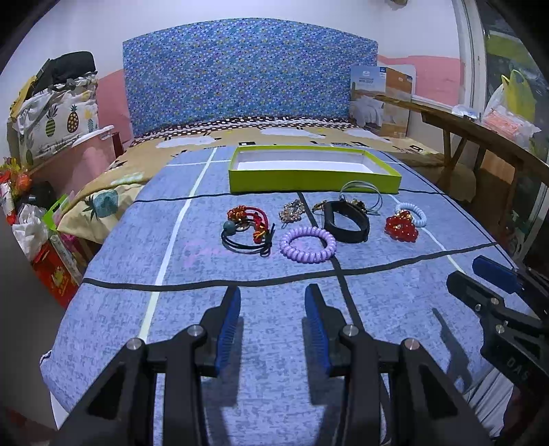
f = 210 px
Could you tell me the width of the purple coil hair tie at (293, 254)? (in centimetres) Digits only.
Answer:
5.2
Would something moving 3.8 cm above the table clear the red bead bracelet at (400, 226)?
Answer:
yes
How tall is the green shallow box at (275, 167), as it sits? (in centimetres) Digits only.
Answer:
3.3
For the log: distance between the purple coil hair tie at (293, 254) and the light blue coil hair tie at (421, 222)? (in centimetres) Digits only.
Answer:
19.0
